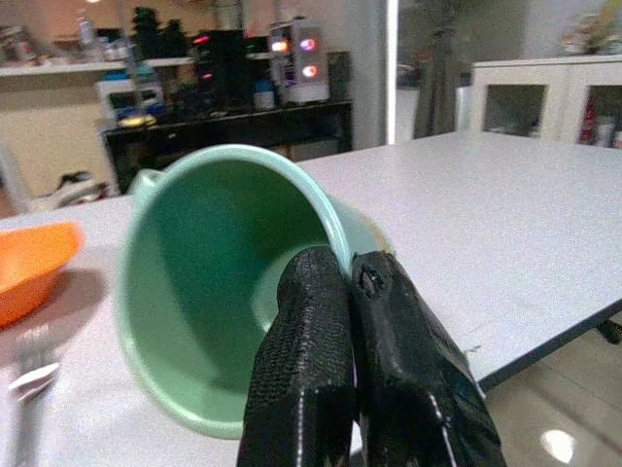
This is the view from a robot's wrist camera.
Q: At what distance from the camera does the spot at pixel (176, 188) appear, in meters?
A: 0.125m
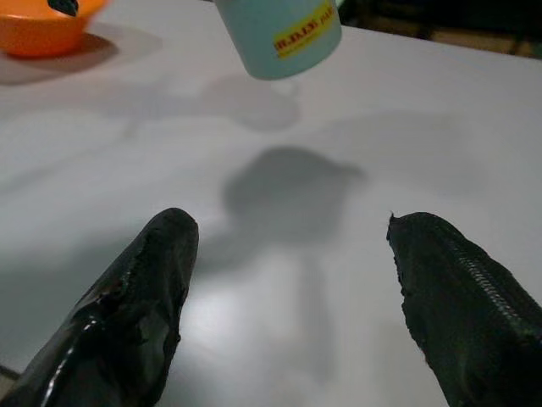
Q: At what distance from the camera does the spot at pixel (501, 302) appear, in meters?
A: 0.063m
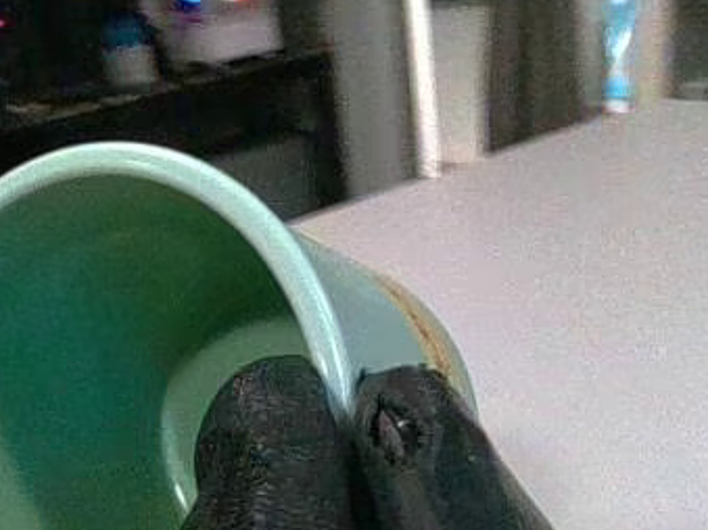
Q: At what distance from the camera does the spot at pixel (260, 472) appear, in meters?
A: 0.069m
